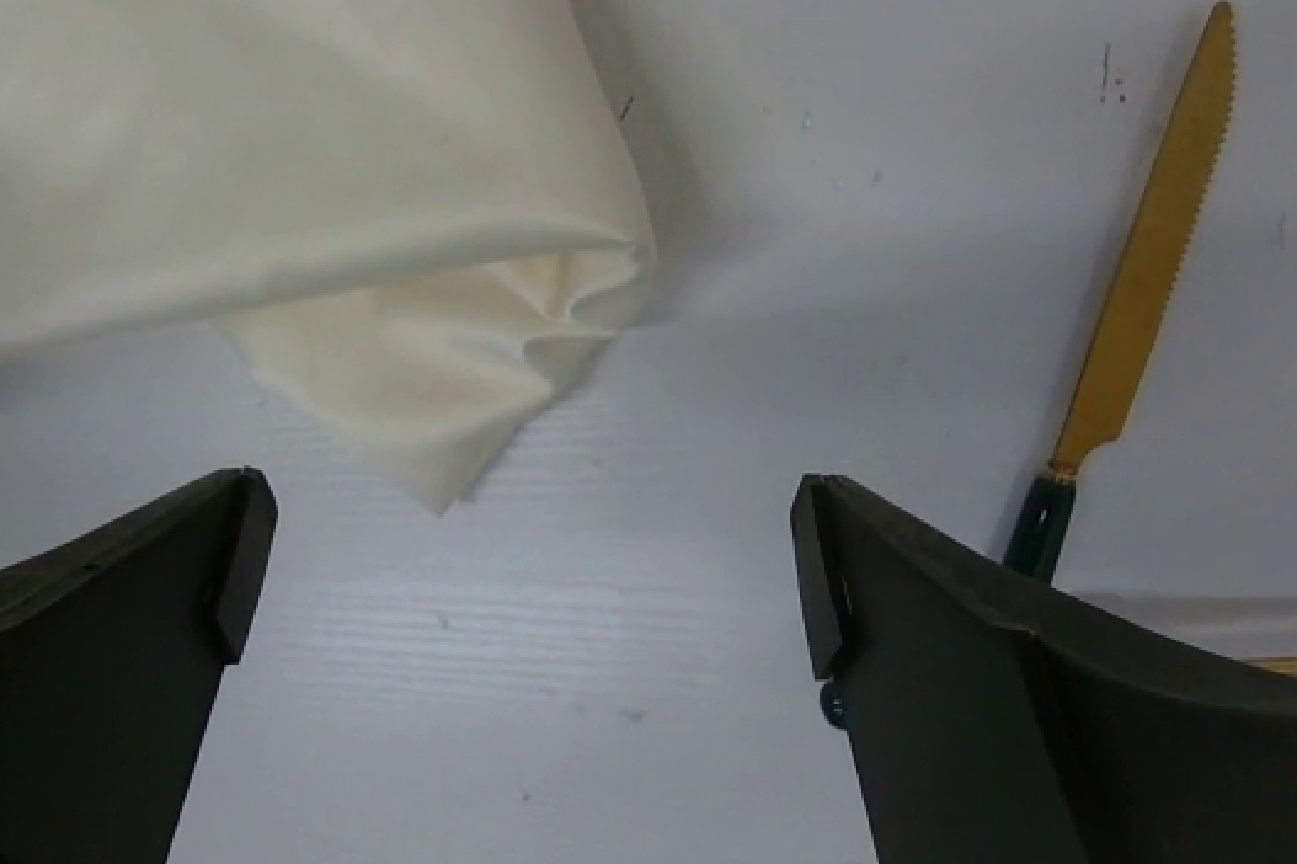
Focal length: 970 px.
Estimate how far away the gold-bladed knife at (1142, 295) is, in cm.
23.0
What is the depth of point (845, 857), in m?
0.28
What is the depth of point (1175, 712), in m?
0.06
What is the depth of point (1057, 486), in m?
0.24
